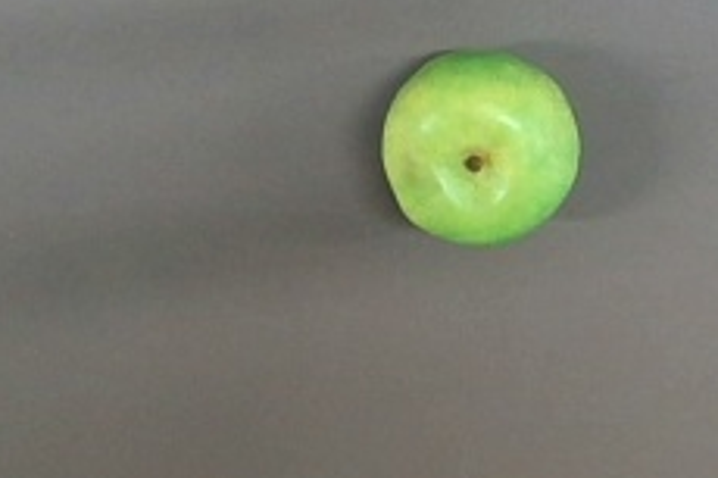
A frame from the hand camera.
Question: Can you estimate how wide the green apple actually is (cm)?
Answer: 8.0 cm

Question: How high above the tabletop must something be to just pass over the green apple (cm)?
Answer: 6.7 cm

